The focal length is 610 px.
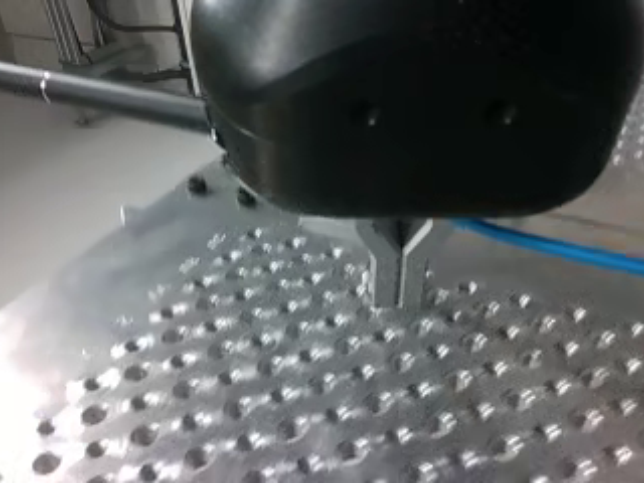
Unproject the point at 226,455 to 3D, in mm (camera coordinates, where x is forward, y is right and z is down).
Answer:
(179, -28, 63)

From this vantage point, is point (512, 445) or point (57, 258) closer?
point (512, 445)

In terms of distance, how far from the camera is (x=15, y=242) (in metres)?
1.570

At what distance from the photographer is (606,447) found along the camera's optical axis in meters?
0.175

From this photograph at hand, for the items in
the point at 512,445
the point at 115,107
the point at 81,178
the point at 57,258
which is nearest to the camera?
the point at 512,445

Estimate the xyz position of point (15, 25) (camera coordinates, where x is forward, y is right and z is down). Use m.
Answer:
(2.507, -1.208, -0.852)

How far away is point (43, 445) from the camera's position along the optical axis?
186 mm

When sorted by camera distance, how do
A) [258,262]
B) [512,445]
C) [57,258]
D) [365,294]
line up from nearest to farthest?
[512,445] < [365,294] < [258,262] < [57,258]

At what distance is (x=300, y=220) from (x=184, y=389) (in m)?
0.109

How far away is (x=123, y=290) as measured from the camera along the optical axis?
0.825 ft

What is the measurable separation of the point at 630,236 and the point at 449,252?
0.082m

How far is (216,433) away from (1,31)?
2.801 metres

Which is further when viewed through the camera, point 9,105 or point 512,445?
point 9,105

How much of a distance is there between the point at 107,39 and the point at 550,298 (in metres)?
2.187

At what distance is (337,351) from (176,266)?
8.8cm

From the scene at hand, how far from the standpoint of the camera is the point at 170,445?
18.4cm

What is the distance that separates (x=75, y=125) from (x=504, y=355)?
7.048ft

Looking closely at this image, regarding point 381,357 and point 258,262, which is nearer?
point 381,357

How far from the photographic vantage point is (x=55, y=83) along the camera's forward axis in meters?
0.545

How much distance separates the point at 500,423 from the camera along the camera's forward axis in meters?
0.184

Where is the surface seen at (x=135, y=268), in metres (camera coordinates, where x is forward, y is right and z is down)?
(0.264, -0.079, 0.012)

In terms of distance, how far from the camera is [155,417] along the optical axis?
7.61 inches

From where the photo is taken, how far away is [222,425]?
0.189 meters
